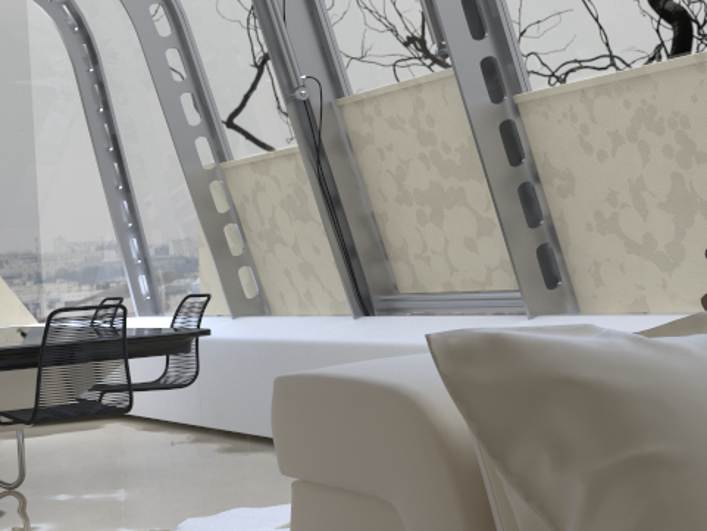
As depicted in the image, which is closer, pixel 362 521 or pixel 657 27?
pixel 362 521

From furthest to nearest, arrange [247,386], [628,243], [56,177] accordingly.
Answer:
1. [56,177]
2. [247,386]
3. [628,243]

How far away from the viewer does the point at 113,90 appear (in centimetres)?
965

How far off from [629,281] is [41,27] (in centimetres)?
551

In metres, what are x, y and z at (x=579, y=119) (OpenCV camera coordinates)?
(0.97, -0.62, 5.53)

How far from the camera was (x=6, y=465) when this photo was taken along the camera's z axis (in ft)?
24.9

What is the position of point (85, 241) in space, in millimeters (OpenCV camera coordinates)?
(-2046, -182, 10090)

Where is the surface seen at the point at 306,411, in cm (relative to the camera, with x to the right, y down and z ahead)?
(-7, 22, 198)

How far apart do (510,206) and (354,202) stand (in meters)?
1.47

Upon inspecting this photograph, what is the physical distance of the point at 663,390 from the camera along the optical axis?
1.43 m

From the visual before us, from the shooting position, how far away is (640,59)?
522 centimetres

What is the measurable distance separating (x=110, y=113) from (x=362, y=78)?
3426mm

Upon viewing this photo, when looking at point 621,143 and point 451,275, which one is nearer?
point 621,143

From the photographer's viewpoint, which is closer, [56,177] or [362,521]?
[362,521]

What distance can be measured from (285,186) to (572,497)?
21.3 ft

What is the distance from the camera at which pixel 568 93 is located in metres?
5.54

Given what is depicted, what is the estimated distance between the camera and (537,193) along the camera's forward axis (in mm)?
5935

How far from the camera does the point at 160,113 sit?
9.12m

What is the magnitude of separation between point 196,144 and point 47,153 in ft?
5.16

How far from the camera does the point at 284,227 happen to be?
26.4ft

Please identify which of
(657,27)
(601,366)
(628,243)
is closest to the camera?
(601,366)

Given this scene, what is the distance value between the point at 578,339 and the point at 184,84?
23.4 feet

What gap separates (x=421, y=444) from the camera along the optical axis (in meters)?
1.72
